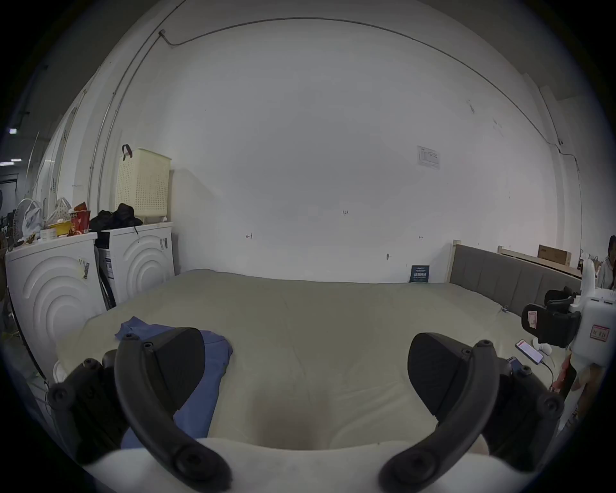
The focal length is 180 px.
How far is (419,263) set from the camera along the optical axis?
1.236m

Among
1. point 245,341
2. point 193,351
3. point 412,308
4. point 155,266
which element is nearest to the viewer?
point 193,351

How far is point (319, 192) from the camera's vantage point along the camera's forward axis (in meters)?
1.169

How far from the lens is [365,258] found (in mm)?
1231

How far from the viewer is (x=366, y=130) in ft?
3.602

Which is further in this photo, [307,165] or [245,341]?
[307,165]

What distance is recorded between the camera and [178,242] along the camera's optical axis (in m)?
1.217

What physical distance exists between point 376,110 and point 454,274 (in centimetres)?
139.3

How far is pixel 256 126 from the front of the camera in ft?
3.591

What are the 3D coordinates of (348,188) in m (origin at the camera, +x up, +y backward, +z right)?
(0.398, -1.163, 0.270)

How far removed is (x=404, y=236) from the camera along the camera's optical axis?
120.9 centimetres

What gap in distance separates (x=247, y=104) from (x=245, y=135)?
0.290 meters

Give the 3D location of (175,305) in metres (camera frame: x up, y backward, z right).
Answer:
(-0.260, -0.645, -0.590)

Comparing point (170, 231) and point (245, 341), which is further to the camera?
point (170, 231)

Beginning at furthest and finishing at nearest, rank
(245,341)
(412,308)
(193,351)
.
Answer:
1. (412,308)
2. (245,341)
3. (193,351)

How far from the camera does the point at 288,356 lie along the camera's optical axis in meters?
0.475

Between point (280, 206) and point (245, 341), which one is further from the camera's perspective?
point (280, 206)

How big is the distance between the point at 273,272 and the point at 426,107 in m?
1.897

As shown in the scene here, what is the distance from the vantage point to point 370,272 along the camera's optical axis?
1.245 metres

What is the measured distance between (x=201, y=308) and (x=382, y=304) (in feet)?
2.813

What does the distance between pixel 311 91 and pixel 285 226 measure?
42.05 inches

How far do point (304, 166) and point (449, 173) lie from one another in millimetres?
1196

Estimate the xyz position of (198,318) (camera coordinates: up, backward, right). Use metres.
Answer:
(-0.278, -0.596, -0.433)
